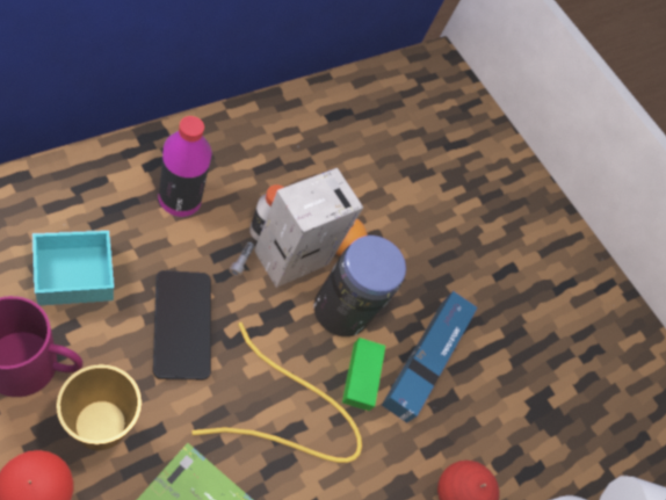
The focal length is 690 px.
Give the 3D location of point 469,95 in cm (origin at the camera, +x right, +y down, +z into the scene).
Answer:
(24.3, -27.5, 127.0)

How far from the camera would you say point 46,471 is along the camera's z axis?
0.712 metres

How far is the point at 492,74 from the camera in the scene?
1.267 metres

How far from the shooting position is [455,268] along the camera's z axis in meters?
1.080

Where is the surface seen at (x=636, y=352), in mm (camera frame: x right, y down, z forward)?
(475, 161, 1102)

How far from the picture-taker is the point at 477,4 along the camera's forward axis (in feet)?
4.072

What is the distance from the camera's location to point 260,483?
2.759ft

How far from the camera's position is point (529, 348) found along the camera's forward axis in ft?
3.439

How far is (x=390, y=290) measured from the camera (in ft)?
2.794

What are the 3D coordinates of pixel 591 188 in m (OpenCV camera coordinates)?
(0.425, -0.100, 1.171)

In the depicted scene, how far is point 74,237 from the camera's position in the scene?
89.1 cm

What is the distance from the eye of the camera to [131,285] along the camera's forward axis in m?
0.916
